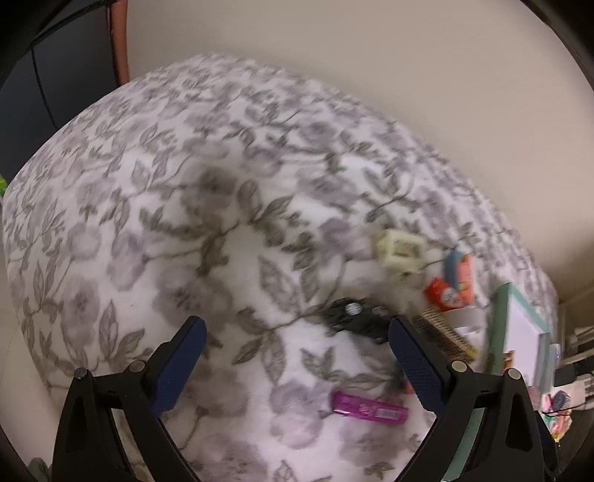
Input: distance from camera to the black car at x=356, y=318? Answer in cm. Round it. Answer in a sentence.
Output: The black car at x=356, y=318 has a depth from the camera of 17 cm.
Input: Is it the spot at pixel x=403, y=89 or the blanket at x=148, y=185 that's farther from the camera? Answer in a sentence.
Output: Seen from the camera, of the spot at pixel x=403, y=89 and the blanket at x=148, y=185 the further one is the spot at pixel x=403, y=89.
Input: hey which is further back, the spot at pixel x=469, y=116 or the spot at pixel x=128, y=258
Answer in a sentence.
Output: Comparing the spot at pixel x=128, y=258 and the spot at pixel x=469, y=116, the more distant object is the spot at pixel x=469, y=116.
